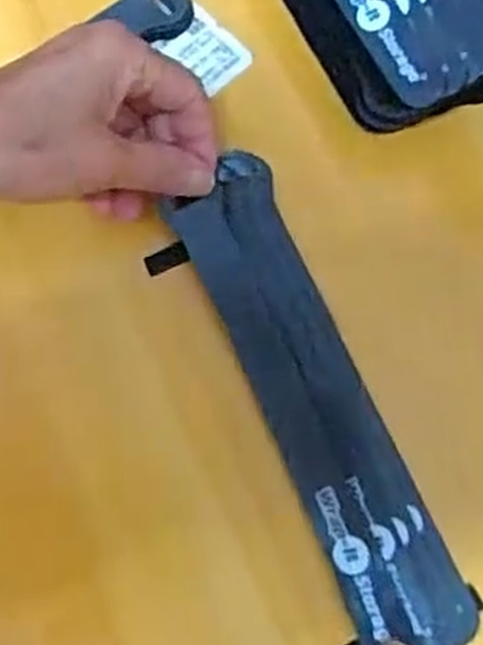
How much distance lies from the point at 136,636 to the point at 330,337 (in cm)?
13.5

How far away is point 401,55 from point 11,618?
26.3 cm

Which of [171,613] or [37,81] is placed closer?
[37,81]

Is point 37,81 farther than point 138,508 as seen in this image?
No

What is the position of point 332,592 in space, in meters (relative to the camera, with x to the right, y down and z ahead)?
(0.033, 0.098, 0.344)

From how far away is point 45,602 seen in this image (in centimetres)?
34.0

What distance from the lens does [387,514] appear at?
342 mm

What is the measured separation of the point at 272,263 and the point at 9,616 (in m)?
0.168

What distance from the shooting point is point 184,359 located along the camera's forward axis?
35.5 centimetres

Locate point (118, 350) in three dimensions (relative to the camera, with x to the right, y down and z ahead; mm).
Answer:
(-50, 11, 350)

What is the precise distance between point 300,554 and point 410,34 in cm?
20.7

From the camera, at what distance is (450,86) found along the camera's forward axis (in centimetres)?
33.7

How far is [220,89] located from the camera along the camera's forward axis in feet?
1.212

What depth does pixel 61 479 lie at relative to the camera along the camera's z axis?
13.69 inches

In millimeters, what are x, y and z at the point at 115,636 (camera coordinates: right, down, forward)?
(-48, 115, 340)

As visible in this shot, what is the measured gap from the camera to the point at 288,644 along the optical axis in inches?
13.42

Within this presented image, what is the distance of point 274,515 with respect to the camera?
0.351 m

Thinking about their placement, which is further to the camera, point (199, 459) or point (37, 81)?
point (199, 459)

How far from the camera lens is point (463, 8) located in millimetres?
334

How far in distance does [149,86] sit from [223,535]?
0.577ft

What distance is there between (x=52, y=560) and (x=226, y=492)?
7.2 centimetres
